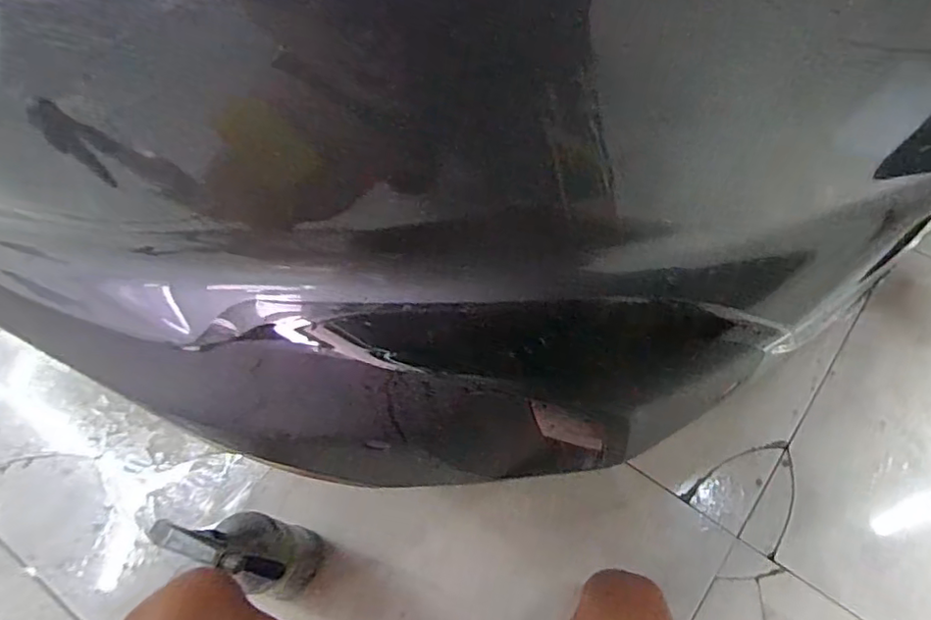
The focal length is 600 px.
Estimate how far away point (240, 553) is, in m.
0.648
